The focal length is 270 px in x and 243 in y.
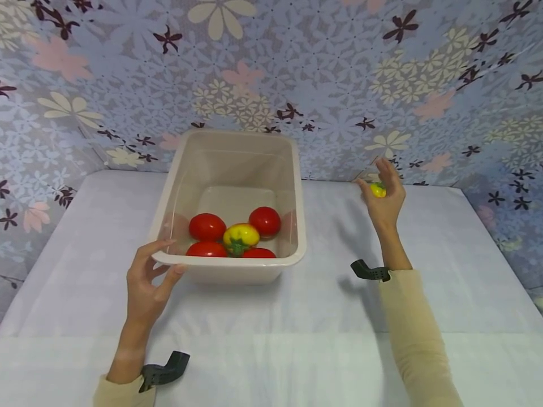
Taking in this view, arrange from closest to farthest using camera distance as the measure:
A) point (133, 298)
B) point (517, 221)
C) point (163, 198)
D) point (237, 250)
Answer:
point (133, 298) → point (163, 198) → point (237, 250) → point (517, 221)

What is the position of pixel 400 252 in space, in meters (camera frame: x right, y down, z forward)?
(0.227, 0.096, 0.470)

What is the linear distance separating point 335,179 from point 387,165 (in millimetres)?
241

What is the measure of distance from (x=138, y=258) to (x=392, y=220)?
418mm

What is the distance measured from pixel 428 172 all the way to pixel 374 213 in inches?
13.92

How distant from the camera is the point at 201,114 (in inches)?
20.86

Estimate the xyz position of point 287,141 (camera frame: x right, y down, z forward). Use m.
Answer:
(0.034, -0.145, 0.572)

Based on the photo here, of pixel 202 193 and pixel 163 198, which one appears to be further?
pixel 202 193

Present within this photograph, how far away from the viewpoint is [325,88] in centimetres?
44.2

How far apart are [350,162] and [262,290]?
1.258 feet

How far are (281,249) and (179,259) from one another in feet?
0.79

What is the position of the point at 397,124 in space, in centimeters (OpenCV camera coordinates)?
(24.6, -17.2, 52.5)

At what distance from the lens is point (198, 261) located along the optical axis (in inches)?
15.37

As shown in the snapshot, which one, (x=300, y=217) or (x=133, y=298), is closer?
(x=133, y=298)

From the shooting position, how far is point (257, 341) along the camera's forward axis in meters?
0.48

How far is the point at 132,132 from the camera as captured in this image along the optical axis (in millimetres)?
578

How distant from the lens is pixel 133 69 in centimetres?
44.1

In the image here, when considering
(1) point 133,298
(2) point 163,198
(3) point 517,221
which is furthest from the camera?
(3) point 517,221

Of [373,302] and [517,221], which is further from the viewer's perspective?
[517,221]

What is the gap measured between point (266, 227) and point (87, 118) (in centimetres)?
42.1

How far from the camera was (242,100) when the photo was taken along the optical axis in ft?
1.61

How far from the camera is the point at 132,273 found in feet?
1.23

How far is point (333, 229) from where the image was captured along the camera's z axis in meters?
0.64
